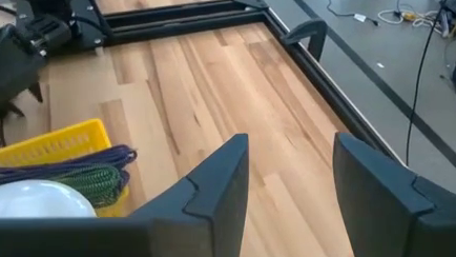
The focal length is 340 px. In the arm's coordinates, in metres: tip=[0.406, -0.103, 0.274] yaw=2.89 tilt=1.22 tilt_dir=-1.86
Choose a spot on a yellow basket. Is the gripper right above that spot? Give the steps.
Yellow basket: pixel (77, 140)
Going straight down, the gripper lands: below the picture
Offset right in the picture ≈ -0.201 m
Offset up in the picture ≈ 0.184 m
Picture right, in the arm's axes = (cos(yaw), sin(yaw)) = (cos(2.89), sin(2.89)) = (-0.969, 0.249)
Picture up, in the arm's axes = (-sin(yaw), cos(yaw)) = (-0.249, -0.969)
Move = offset right × picture right + offset up × picture up = -0.201 × (-0.969, 0.249) + 0.184 × (-0.249, -0.969) = (0.149, -0.228) m
Target = tip + move = (0.406, -0.103) + (0.149, -0.228) = (0.555, -0.331) m
Distance to move = √(0.149² + (-0.228)²) = 0.272 m
Lined up (within 0.02 m)? 0.272 ≥ 0.02, so no
